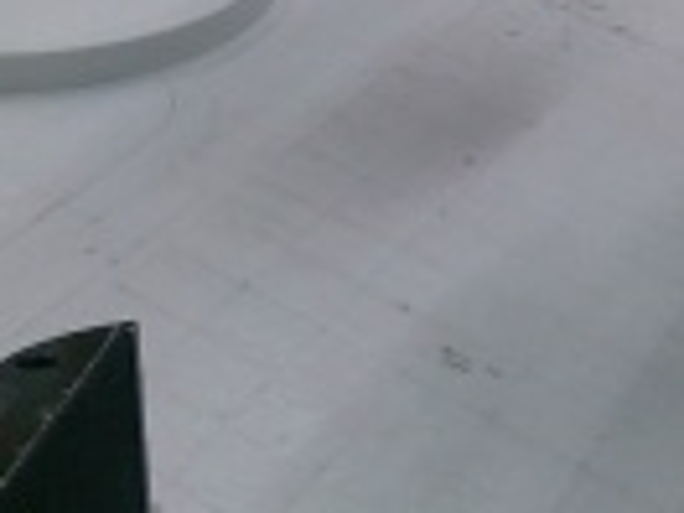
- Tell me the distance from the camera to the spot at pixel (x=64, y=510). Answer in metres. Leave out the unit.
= 0.086
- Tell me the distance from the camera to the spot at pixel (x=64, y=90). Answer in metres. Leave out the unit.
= 0.341
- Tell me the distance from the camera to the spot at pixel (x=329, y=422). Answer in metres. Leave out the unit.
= 0.254
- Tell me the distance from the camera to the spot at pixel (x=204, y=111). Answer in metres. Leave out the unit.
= 0.342
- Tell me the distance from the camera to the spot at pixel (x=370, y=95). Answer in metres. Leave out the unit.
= 0.359
